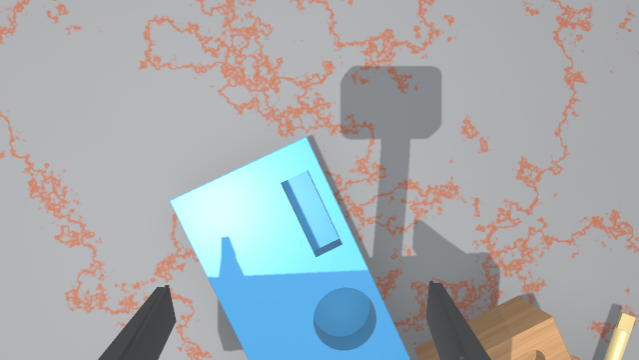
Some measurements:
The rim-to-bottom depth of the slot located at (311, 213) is 1.6cm.
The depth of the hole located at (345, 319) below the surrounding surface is 1.8cm.
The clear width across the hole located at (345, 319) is 3.4cm.
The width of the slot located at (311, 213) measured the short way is 1.6cm.
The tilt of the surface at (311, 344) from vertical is 90°.
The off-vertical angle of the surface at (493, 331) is 0°.
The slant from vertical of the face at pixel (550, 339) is 90°.
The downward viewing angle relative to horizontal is 85°.
